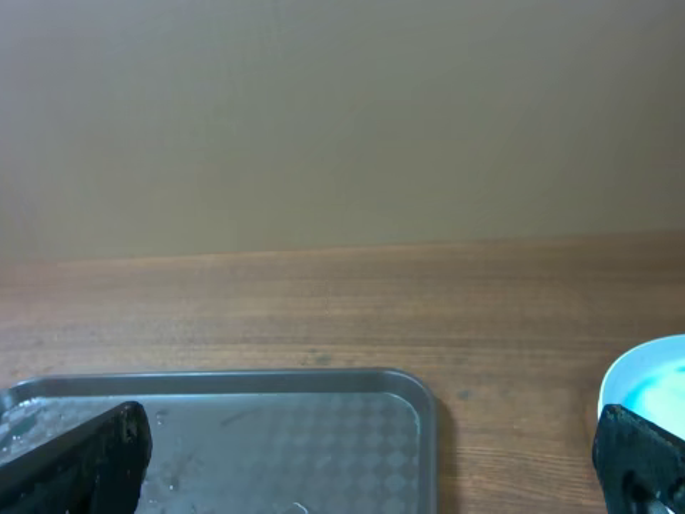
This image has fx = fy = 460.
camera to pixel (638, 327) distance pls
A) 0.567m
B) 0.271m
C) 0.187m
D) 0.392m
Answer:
D) 0.392m
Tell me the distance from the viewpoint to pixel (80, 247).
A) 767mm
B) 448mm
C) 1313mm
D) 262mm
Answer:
A) 767mm
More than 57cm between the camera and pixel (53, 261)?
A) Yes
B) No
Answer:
A) Yes
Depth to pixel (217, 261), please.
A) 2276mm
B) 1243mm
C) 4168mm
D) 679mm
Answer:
D) 679mm
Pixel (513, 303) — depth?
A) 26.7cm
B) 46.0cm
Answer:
B) 46.0cm
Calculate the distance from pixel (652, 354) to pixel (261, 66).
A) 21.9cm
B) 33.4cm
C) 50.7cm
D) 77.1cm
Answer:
C) 50.7cm
